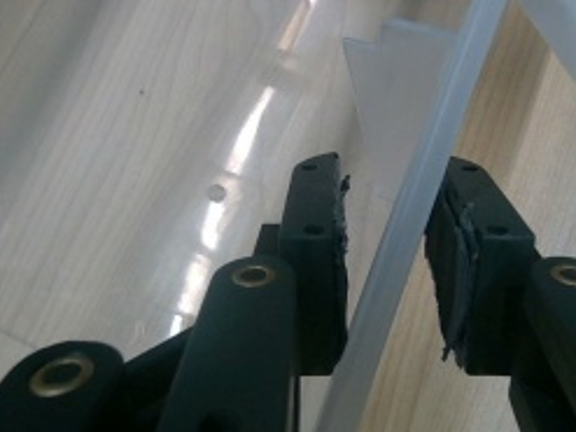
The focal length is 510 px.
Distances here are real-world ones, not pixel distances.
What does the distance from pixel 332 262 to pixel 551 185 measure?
0.114 metres

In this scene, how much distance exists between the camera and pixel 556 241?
6.06 inches

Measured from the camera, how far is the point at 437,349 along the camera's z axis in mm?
155

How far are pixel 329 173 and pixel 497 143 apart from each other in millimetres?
93

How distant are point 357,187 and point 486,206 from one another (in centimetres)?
9.1

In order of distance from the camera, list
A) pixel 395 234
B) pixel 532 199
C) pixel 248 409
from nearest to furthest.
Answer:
1. pixel 248 409
2. pixel 395 234
3. pixel 532 199

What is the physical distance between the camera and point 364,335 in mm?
77

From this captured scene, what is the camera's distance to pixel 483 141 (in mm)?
167

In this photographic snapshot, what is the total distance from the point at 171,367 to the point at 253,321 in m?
0.014

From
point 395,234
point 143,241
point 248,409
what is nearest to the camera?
point 248,409

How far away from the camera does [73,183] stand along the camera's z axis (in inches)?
7.66

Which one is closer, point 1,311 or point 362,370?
point 362,370

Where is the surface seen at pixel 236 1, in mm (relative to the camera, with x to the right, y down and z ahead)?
(-20, -84, 201)

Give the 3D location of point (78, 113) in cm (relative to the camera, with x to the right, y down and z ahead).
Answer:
(-7.9, -3.9, 20.2)

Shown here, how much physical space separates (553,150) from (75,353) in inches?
6.08

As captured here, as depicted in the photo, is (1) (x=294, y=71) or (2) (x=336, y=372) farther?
(1) (x=294, y=71)

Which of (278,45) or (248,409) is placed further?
(278,45)

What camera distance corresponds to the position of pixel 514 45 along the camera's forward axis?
17.3cm

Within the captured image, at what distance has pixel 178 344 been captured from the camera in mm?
74

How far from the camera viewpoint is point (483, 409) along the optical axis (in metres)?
0.147

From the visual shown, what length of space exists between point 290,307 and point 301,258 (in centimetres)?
1.1

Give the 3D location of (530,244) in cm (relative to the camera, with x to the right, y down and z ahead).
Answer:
(3.7, 0.4, 7.3)

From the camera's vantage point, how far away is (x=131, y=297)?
7.08 inches
